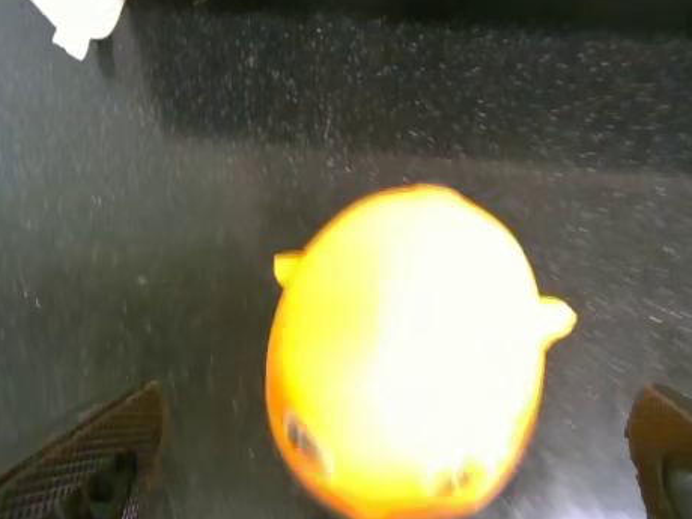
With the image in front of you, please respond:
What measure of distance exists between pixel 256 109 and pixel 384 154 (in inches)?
3.05

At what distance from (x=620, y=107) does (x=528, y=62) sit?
0.053 metres

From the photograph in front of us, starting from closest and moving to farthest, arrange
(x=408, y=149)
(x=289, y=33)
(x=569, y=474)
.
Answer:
(x=569, y=474)
(x=408, y=149)
(x=289, y=33)

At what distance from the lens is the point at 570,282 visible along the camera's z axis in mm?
216

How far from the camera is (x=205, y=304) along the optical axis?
0.234m

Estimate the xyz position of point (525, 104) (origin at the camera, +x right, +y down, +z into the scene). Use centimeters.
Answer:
(9.4, -8.1, 25.0)

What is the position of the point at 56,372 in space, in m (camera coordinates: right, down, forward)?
(-0.134, 0.053, 0.232)

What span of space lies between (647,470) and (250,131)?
235 millimetres

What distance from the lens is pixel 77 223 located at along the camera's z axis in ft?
0.851

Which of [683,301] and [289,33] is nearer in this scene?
[683,301]

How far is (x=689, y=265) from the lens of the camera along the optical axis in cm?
21.1

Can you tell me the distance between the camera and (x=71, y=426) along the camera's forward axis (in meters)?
0.080

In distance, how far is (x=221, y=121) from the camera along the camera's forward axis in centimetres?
27.1

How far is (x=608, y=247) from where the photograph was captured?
0.219 m

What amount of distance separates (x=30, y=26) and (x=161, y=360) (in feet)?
0.793

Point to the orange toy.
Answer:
[409, 366]

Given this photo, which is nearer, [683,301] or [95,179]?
[683,301]

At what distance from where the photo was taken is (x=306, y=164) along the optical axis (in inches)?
10.04
